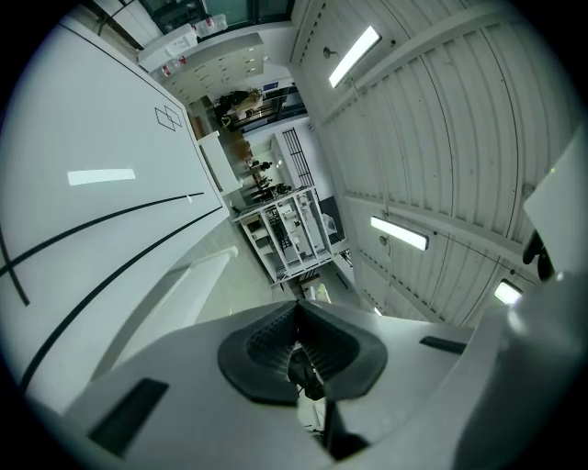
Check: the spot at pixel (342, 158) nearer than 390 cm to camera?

yes

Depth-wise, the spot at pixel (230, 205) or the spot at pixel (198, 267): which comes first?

the spot at pixel (198, 267)

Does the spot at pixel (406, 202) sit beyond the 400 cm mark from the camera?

no

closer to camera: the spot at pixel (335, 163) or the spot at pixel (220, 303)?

the spot at pixel (220, 303)

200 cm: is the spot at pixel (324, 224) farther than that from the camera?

yes

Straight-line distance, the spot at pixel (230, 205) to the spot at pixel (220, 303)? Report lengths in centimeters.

226 cm

